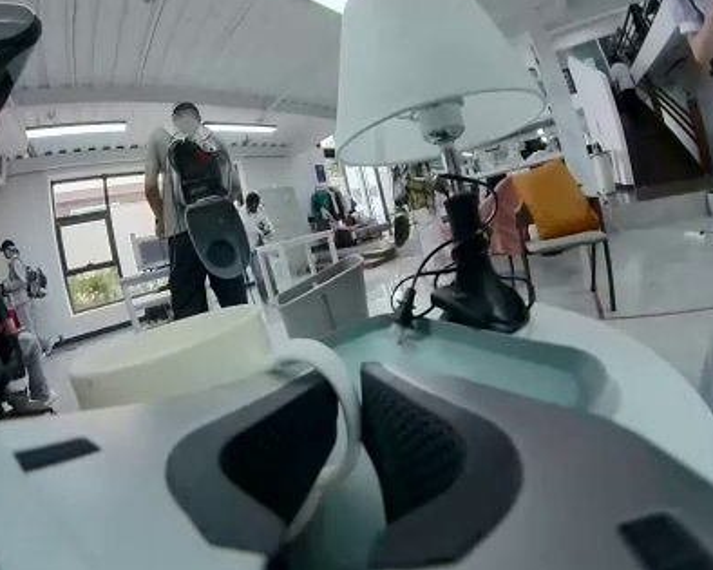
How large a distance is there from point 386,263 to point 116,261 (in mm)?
4740

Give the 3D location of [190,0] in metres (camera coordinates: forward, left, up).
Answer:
(1.251, 1.383, 2.274)

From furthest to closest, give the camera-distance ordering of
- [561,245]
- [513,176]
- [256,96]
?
[256,96] > [513,176] > [561,245]

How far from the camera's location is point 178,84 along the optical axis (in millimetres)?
2329

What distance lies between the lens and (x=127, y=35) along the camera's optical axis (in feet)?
4.314

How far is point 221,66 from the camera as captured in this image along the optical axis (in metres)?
2.282

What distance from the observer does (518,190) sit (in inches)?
61.27

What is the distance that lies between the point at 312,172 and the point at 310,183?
276mm

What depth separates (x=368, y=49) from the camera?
0.587 ft

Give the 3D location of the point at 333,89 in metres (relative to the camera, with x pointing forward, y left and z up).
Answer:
(3.546, 0.337, 3.034)

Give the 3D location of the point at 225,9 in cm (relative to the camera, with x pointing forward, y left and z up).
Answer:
(148.8, 117.2, 238.0)

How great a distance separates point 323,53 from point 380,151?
3.510 meters

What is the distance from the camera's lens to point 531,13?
2.040 meters

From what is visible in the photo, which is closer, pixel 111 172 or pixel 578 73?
pixel 111 172

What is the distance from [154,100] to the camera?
225.6 cm

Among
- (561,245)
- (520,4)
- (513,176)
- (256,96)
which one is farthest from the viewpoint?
(256,96)

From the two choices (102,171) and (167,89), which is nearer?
(167,89)

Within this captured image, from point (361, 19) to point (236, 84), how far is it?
12.525 feet

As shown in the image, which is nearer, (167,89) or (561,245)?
(561,245)

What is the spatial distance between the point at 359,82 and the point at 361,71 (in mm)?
10

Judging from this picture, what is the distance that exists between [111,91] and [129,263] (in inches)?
117.75

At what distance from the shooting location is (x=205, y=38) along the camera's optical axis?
1767 millimetres

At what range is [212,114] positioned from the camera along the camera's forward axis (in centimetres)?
320.3
